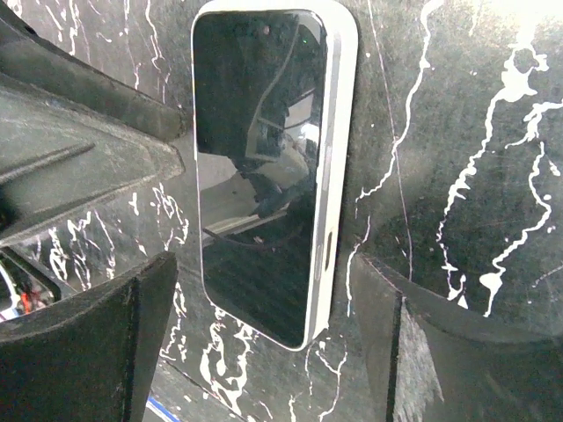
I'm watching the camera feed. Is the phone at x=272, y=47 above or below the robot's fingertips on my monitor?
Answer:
above
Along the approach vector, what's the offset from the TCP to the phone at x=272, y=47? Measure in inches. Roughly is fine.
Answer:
2
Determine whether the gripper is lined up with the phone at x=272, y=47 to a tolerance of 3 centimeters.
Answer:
no
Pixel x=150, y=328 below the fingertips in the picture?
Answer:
yes
